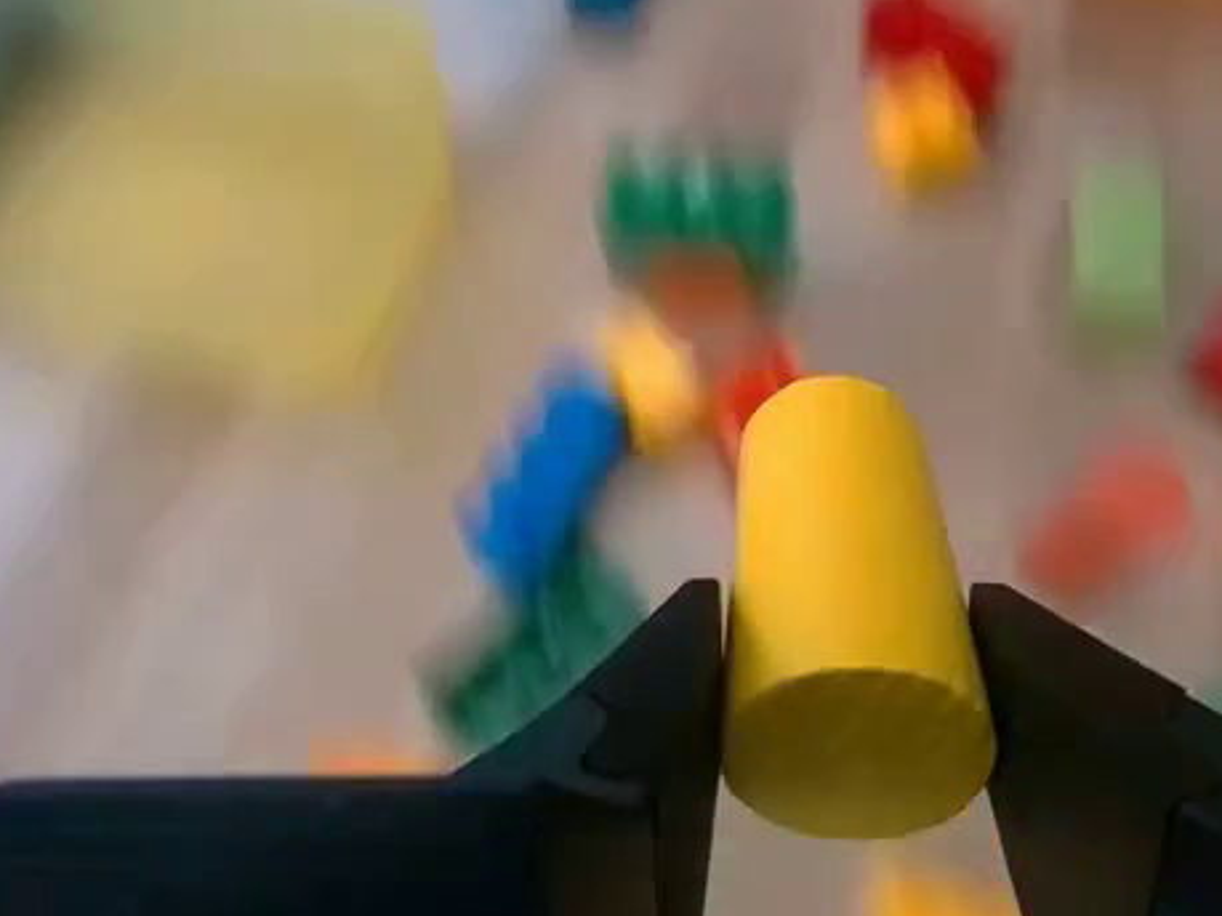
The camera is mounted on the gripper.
1. If the photo were read like a map with north at the top, which of the yellow cylinder @ (855, 720) or the light green block @ (1116, 198) would be further south?
(A) the yellow cylinder
(B) the light green block
A
2. Which appears later when sweeping across the photo from right to left, the light green block @ (1116, 198) or the yellow cylinder @ (855, 720)?
(A) the light green block
(B) the yellow cylinder
B
3. Suppose a depth sensor's output is colored so far things are bright and near things are dark. Which of the yellow cylinder @ (855, 720) or the light green block @ (1116, 198) shows up brighter?
(A) the yellow cylinder
(B) the light green block
B
4. If the light green block @ (1116, 198) were nudged slightly rightward in the image, would it get farther sideways from the yellow cylinder @ (855, 720)?
(A) no
(B) yes
B
5. If they were matching objects, which would take up fewer pixels in this wrist-camera shot, the yellow cylinder @ (855, 720) or the light green block @ (1116, 198)?
(A) the light green block
(B) the yellow cylinder
A
